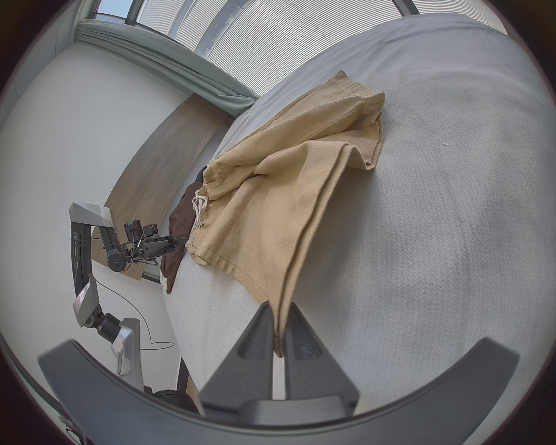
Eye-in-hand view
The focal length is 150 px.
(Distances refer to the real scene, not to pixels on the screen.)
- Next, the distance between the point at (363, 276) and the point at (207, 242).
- Approximately 7.0 inches.
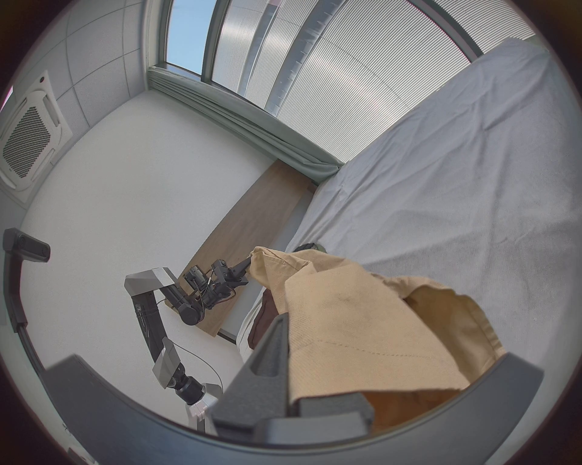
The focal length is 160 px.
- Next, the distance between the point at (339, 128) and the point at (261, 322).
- Approximately 52.6 inches.
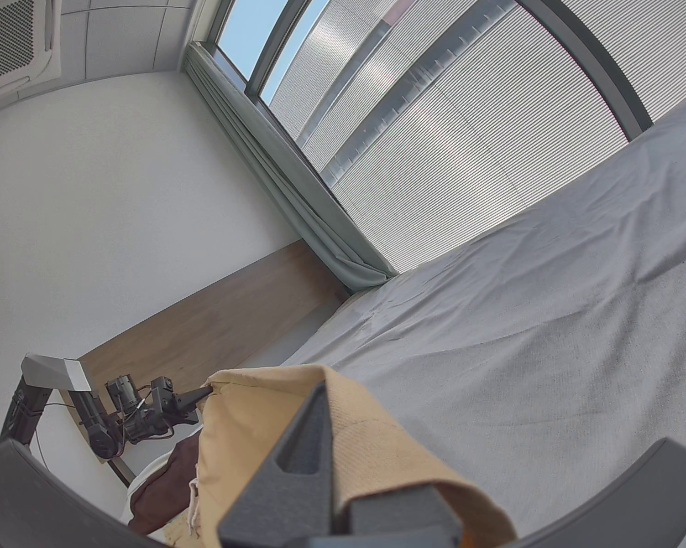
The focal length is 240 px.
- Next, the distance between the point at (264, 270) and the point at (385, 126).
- Approximately 37.6 inches.
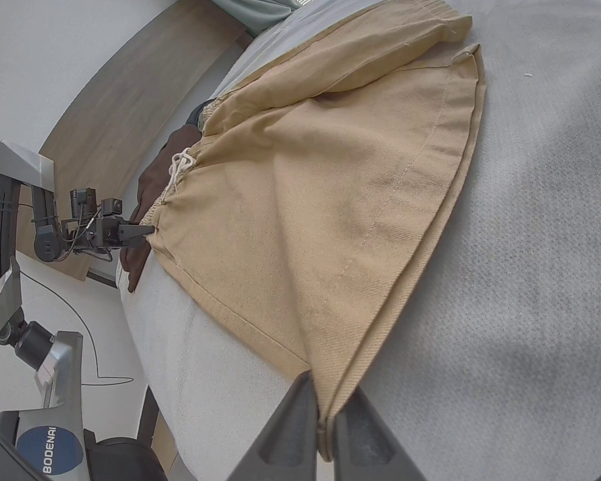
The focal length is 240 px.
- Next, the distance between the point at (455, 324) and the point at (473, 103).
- Approximately 4.6 inches.
